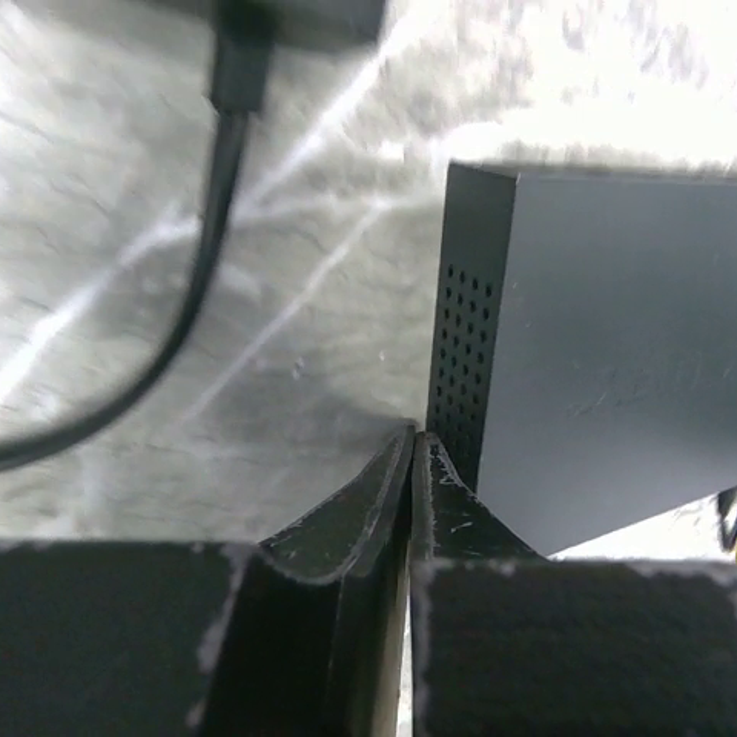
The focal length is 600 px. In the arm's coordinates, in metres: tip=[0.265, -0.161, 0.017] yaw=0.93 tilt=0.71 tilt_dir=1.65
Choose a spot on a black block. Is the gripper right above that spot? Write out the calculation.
Black block: pixel (647, 337)
Spot straight below the gripper: (404, 434)
Error right in the picture ≈ 0.054 m
Error up in the picture ≈ 0.025 m
Picture right, in the arm's axes = (cos(yaw), sin(yaw)) = (cos(0.93), sin(0.93)) = (0.598, 0.802)
Picture up, in the arm's axes = (-sin(yaw), cos(yaw)) = (-0.802, 0.598)
Move = error right · picture right + error up · picture up = 0.054 · (0.598, 0.802) + 0.025 · (-0.802, 0.598) = (0.012, 0.058) m
Target = tip + move = (0.265, -0.161) + (0.012, 0.058) = (0.277, -0.103) m
Length of the move = √(0.012² + 0.058²) = 0.059 m
Lined up (within 0.02 m)? 0.059 ≥ 0.02, so no
